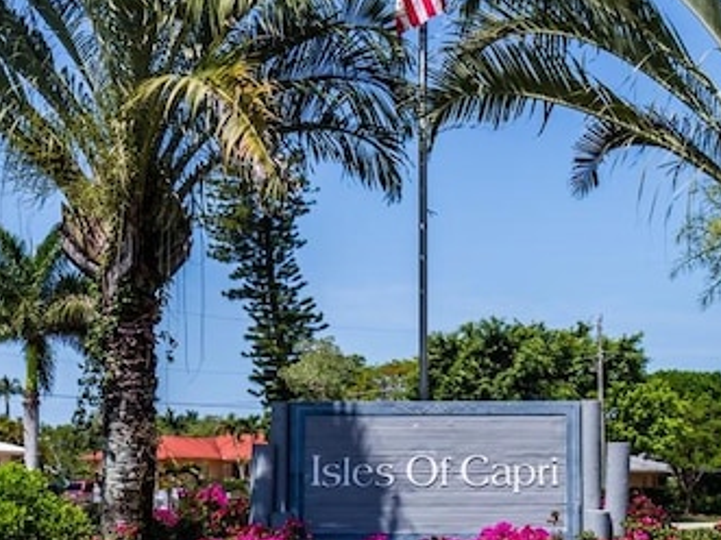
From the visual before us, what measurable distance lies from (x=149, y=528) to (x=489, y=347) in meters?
39.0

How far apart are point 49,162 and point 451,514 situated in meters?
4.53

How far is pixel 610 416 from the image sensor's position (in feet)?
173

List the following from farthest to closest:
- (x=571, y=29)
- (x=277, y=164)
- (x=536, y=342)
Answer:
(x=536, y=342)
(x=571, y=29)
(x=277, y=164)

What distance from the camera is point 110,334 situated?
12376 mm

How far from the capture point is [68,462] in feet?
185

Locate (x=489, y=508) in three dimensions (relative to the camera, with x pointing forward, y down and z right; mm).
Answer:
(12465, 2017, 1089)

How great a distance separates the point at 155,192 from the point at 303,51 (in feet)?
7.25

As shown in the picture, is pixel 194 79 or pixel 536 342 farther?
pixel 536 342

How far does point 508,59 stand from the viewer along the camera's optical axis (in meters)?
12.7

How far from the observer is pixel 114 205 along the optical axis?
12.3m

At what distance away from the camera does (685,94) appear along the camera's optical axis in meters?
12.6

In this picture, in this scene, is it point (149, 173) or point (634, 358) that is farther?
point (634, 358)

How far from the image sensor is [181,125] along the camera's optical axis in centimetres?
1199

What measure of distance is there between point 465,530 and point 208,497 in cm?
335

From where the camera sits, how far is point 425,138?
45.2 ft

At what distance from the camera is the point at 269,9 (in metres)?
12.7

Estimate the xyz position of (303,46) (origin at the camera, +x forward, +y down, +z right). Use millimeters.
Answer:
(13660, -2082, -528)

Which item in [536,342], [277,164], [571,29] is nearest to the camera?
[277,164]

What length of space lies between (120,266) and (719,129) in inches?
207

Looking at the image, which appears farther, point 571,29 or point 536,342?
point 536,342

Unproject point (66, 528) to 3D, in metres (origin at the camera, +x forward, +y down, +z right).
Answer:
(9.14, 1.58, -1.80)

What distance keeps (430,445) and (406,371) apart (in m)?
52.7
